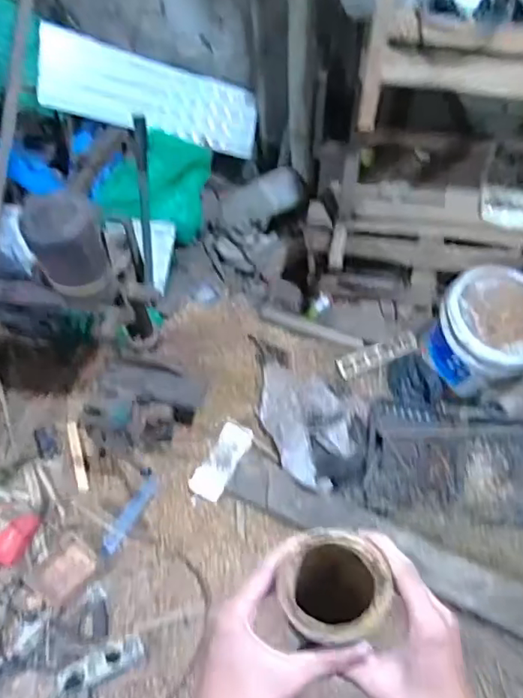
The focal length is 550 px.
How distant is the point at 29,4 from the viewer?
70.66 inches

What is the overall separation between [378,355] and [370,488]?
46.9 centimetres

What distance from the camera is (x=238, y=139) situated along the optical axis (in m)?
1.94

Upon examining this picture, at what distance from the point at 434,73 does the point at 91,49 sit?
104.9cm

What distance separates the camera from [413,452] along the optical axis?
5.029 ft

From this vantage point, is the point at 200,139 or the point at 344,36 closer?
the point at 344,36

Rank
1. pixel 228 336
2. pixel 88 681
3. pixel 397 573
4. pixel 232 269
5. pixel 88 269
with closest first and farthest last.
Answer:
pixel 397 573, pixel 88 269, pixel 88 681, pixel 228 336, pixel 232 269

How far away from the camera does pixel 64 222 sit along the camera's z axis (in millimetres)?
1078

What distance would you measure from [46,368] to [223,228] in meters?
0.73

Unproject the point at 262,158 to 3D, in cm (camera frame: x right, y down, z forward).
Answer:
(1.3, -65.4, 199.1)

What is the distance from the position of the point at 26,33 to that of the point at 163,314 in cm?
93.7

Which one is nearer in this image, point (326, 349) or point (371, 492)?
point (371, 492)

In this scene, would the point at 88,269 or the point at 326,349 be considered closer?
the point at 88,269

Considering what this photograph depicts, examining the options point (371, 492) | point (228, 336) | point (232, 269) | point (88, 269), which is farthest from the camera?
point (232, 269)

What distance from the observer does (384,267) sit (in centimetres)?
175.8

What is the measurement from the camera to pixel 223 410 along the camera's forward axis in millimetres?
1588

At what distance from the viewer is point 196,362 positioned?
1.61 metres

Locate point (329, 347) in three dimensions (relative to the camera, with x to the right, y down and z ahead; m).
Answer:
(0.233, 0.004, 1.828)

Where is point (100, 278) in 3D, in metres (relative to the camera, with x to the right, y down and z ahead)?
(-0.318, -0.136, 1.153)

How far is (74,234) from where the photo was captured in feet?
3.55

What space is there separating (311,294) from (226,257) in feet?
1.08

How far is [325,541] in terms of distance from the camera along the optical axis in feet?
1.27

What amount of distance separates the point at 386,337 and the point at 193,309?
637 mm
